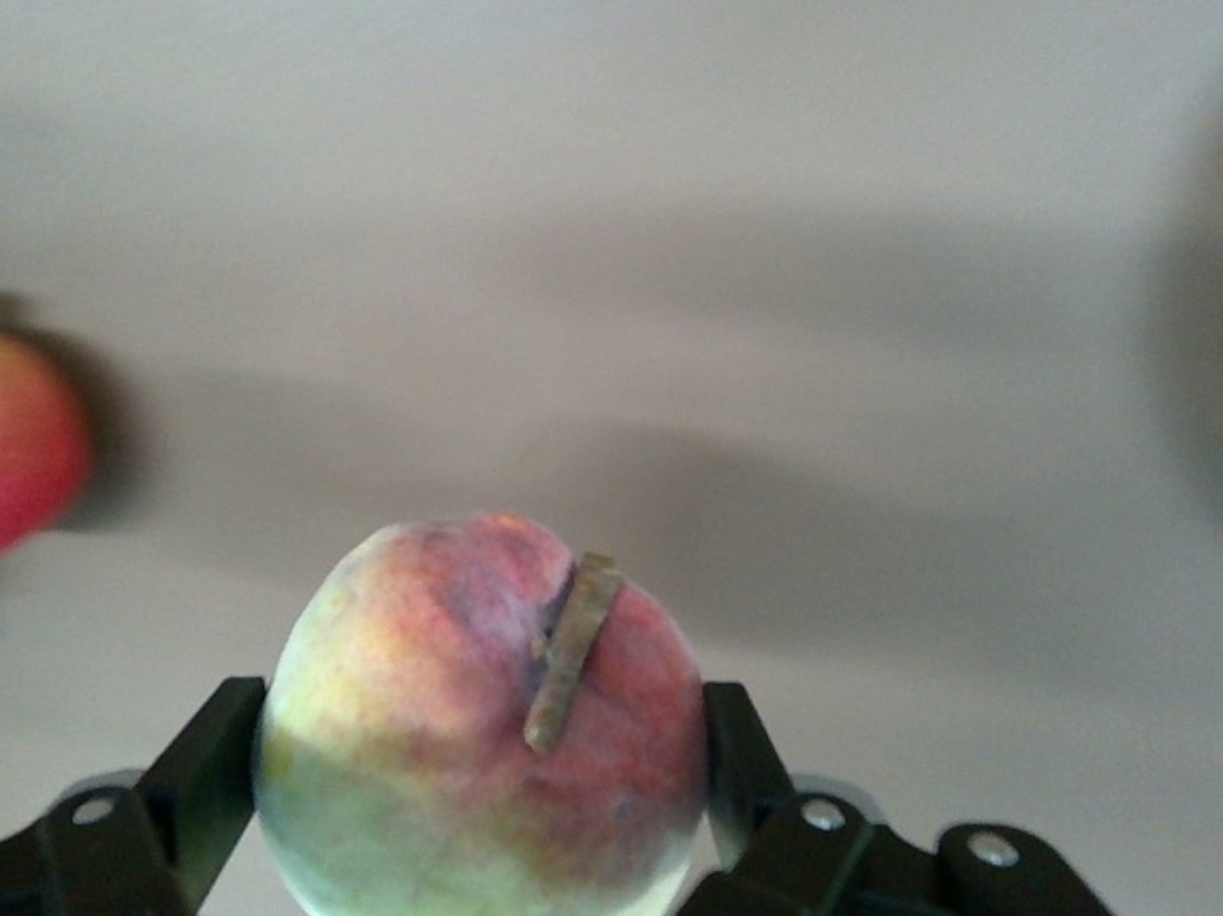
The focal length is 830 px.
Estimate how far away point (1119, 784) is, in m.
0.284
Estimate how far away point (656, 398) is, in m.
0.258
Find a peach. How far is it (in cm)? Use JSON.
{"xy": [404, 793], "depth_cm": 11.9}
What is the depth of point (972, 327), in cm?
23.8
